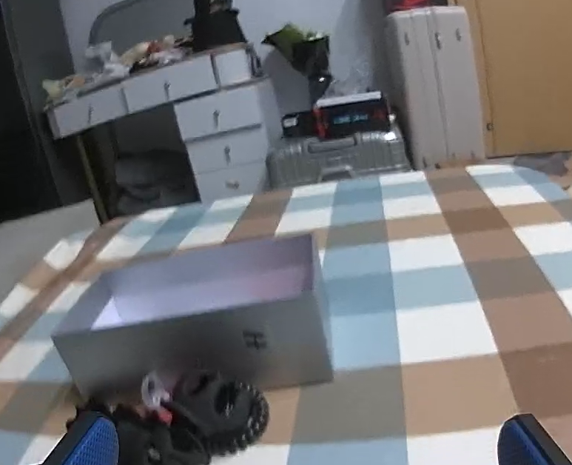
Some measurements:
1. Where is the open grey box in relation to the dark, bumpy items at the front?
The open box is just behind the dark, bumpy items.
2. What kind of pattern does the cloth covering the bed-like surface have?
Checks or plaid
3. How far away from the viewer does the box near (x=210, y=318) sit (mm)? Digits only.
258
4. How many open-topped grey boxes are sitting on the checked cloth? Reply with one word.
One
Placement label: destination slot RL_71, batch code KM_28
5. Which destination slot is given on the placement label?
RL_71
